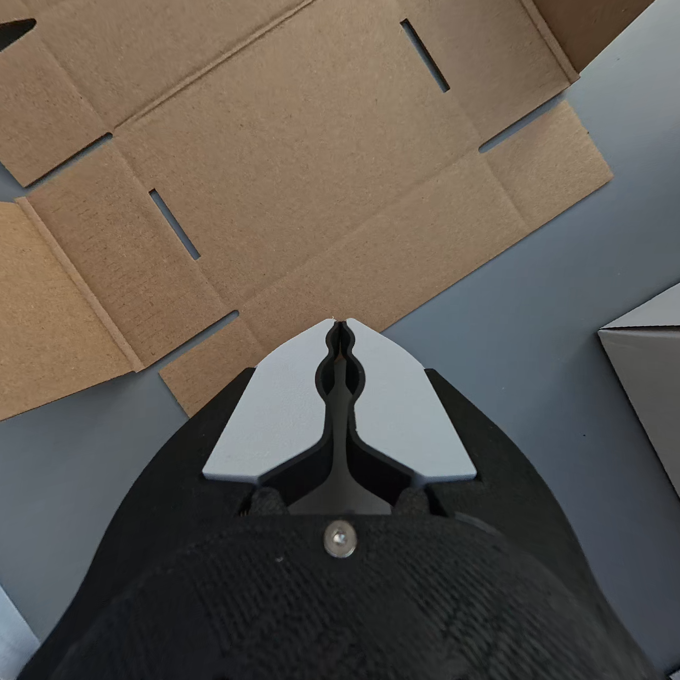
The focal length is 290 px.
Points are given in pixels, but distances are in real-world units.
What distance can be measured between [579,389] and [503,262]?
79 mm

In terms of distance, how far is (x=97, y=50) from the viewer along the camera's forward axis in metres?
0.139

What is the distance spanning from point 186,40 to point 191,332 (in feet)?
0.467

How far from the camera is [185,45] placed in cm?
14.0

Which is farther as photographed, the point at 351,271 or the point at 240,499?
the point at 351,271

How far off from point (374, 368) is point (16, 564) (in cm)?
21.6

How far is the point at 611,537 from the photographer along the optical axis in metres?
0.155

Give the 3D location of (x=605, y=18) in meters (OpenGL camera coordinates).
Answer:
(0.116, 0.141, -0.125)

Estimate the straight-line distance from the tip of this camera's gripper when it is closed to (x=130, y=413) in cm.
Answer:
11.8

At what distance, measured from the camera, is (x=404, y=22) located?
144 millimetres

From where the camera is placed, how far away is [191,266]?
145mm

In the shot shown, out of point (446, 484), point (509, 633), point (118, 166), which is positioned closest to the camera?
point (509, 633)

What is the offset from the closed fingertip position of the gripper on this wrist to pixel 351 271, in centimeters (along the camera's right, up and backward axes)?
(0.6, 2.7, -0.2)

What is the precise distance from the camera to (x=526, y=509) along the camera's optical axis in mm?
58

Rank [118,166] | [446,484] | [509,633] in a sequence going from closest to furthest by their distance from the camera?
1. [509,633]
2. [446,484]
3. [118,166]

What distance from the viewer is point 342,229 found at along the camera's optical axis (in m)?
0.146

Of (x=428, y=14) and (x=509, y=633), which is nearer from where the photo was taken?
(x=509, y=633)

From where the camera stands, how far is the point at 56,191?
141mm

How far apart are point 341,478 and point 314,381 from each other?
0.282 ft

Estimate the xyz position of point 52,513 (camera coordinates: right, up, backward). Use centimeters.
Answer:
(-14.9, -9.0, -14.8)

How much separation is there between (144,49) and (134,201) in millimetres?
73

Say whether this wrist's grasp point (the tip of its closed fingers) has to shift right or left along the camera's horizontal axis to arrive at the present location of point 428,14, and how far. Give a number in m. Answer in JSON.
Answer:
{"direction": "right", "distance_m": 0.044}

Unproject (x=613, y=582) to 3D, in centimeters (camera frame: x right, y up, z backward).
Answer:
(15.0, -13.3, -15.6)

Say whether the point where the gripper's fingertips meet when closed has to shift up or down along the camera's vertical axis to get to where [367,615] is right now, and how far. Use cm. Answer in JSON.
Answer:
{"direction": "down", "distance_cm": 4.8}

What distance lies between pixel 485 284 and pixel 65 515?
24.9 cm

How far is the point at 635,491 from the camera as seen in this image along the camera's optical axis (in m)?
0.155

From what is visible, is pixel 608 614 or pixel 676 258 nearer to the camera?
pixel 608 614
